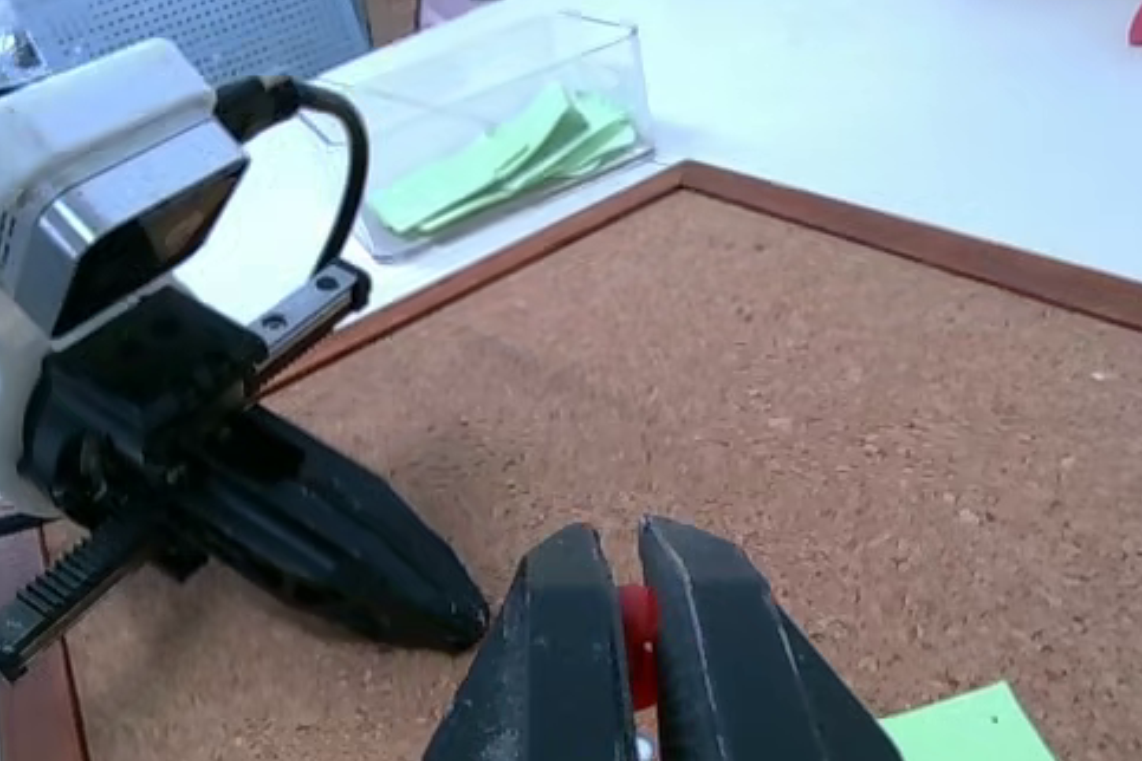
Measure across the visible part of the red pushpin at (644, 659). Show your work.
Real size ~ 1.1 cm
Endpoints: (636, 586), (650, 705)
Size in pixels = sqrt((650 - 636)**2 + (705 - 586)**2) = 120 px
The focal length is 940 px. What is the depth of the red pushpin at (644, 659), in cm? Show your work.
Depth = focal length * real size / size in pixels = 940 * 1.1 / 120 = 8.6 cm
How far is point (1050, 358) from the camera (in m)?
0.230
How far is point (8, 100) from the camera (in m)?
0.160
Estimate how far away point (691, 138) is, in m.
0.444
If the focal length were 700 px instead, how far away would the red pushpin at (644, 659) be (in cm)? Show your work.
Depth = focal length * real size / size in pixels = 700 * 1.1 / 120 = 6.4 cm
